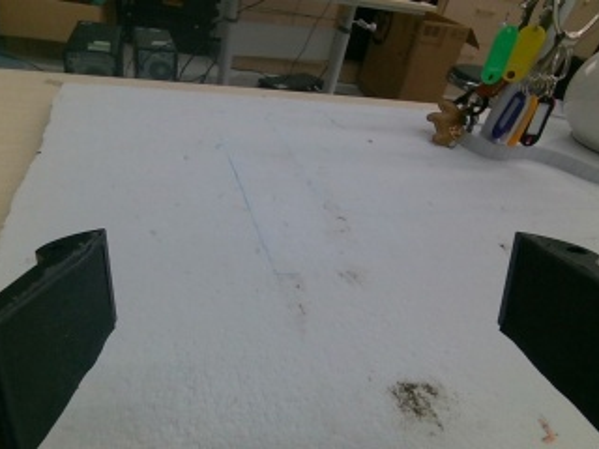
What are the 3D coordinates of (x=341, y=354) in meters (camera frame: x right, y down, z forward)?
(0.019, 0.059, 0.187)

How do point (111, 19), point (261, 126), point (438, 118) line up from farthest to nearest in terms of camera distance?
point (111, 19) > point (438, 118) > point (261, 126)

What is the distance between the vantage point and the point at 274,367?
173 millimetres

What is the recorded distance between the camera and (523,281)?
0.306ft

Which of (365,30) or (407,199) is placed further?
(365,30)

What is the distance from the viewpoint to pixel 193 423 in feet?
0.480

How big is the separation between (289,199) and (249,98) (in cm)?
18.1

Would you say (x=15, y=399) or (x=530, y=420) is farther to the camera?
(x=530, y=420)

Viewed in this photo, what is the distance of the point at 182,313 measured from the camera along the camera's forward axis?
7.25 inches

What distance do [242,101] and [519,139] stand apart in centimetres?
26.9

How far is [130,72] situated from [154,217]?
59.91 inches

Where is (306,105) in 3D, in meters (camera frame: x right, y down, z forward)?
(0.006, -0.125, 0.430)

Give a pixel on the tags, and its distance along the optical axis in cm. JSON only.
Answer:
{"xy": [515, 98], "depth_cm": 38.9}

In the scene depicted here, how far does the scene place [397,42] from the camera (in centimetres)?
225.0

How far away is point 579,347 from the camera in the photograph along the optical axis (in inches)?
3.12

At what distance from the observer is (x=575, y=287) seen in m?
0.080

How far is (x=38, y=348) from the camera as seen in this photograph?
5.9cm

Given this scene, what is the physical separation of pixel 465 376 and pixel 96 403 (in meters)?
0.159
